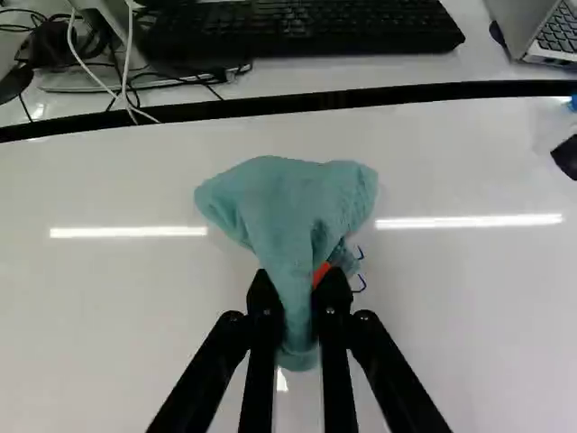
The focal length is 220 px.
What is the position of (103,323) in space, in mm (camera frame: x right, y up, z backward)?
(-185, -94, -202)

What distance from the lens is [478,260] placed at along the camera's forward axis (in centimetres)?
20.5

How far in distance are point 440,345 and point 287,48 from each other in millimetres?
389

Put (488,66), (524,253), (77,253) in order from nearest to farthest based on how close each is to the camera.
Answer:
(524,253), (77,253), (488,66)

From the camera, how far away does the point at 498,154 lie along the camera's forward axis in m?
0.245

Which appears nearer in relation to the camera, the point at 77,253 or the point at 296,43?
the point at 77,253

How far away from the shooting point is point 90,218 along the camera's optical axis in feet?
0.796

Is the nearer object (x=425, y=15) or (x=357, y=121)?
(x=357, y=121)

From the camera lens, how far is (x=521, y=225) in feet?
0.706

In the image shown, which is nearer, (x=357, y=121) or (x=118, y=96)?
(x=357, y=121)

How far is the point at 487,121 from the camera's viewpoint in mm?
262

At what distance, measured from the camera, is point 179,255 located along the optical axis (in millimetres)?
222

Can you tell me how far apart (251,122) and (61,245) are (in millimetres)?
260

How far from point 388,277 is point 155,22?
1.542ft

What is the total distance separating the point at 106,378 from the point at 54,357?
6.1 centimetres

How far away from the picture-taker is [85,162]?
27.2 centimetres

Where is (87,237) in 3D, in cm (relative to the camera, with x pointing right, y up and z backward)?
(-23.3, -1.3, -23.5)

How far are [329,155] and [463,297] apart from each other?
197mm

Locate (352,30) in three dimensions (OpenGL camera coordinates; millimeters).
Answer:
(73, 260, -282)

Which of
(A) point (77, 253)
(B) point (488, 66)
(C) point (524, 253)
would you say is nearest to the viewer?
(C) point (524, 253)

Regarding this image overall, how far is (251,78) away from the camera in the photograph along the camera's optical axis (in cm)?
30.2

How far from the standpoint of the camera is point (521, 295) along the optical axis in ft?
0.631

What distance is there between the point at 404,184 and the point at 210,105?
27.1cm
